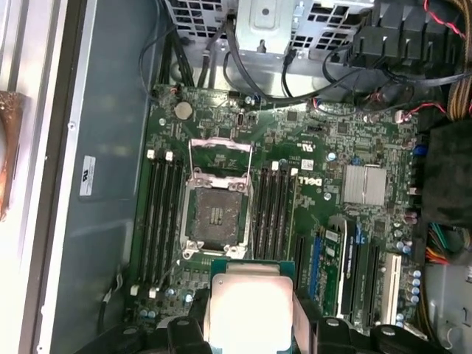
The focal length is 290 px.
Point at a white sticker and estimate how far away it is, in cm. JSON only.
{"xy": [89, 160], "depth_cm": 22.2}
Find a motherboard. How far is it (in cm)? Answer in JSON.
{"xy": [304, 184], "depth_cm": 32.8}
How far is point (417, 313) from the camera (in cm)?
31.6
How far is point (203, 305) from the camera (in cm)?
13.0
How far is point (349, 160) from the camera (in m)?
0.328
